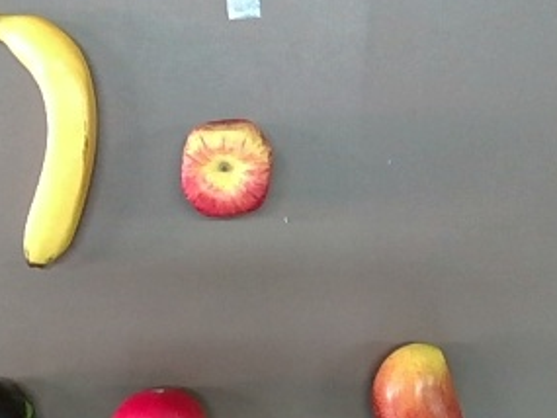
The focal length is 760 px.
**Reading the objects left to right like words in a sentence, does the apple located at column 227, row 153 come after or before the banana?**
after

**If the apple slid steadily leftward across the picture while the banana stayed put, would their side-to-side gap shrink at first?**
yes

